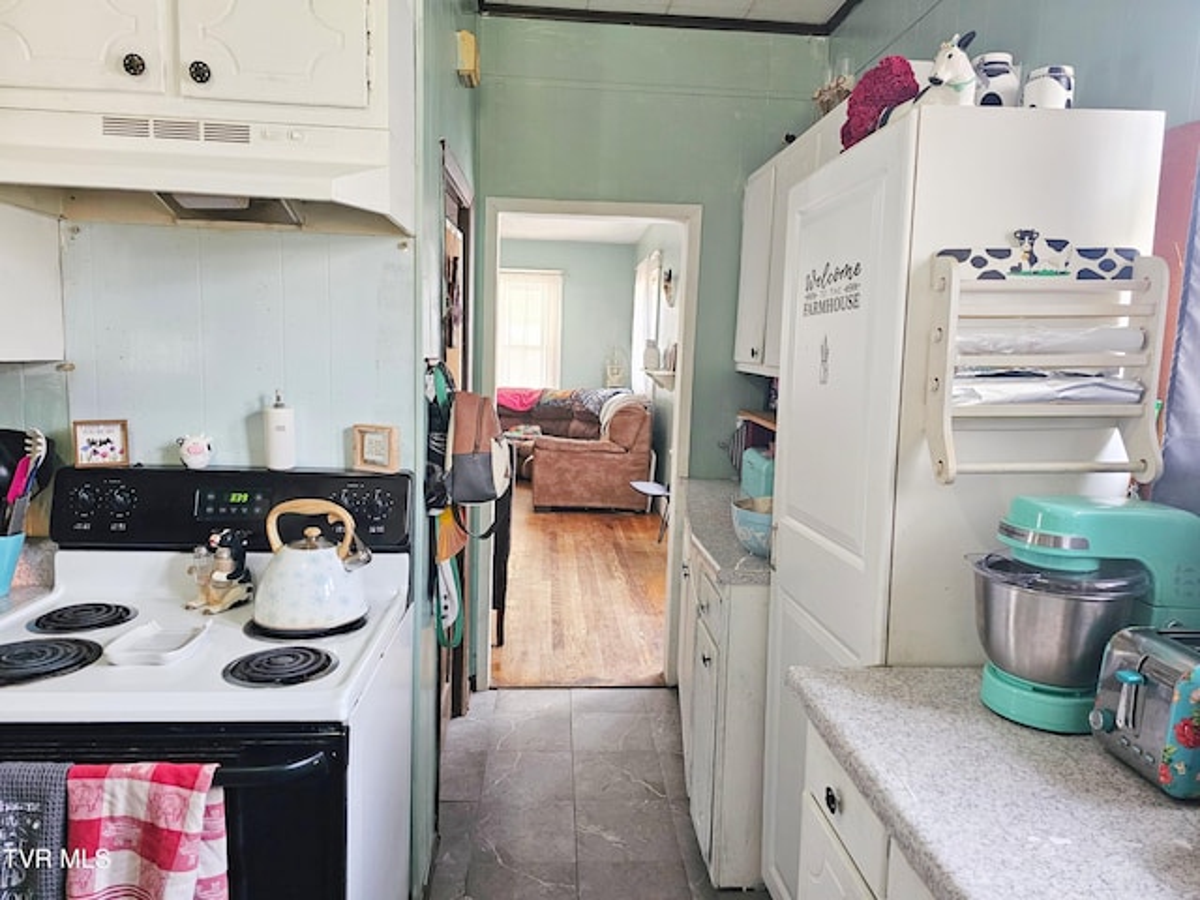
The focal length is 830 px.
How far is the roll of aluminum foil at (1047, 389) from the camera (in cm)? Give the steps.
Endpoints: (952, 391), (1143, 389)
Actual span ≈ 30.9 cm
Span in the image = √((1143 − 952)² + (391 − 389)²) = 191 px
Distance from the camera = focal length × actual span / span in the image = 830 × 30.9 / 191 = 134.3 cm
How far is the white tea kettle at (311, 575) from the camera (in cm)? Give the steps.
Endpoints: (311, 498), (311, 635)
Actual span ≈ 24.9 cm
Span in the image = 635 − 498 = 137 px
Distance from the camera = focal length × actual span / span in the image = 830 × 24.9 / 137 = 150.9 cm
